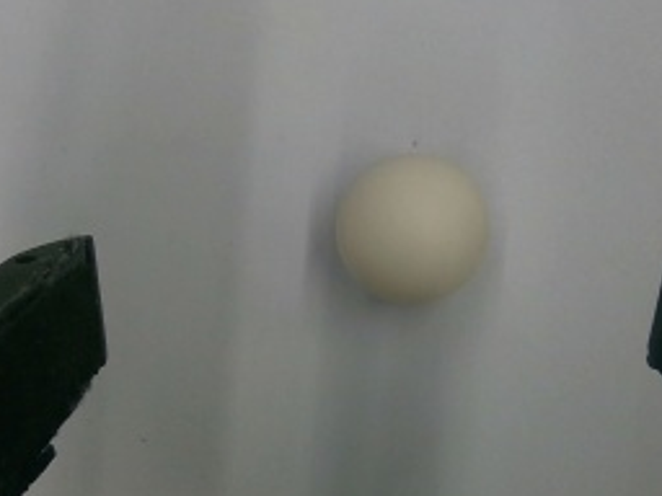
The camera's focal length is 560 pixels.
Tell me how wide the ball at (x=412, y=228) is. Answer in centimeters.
3.9
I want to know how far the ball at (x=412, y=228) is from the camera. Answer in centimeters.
13.6
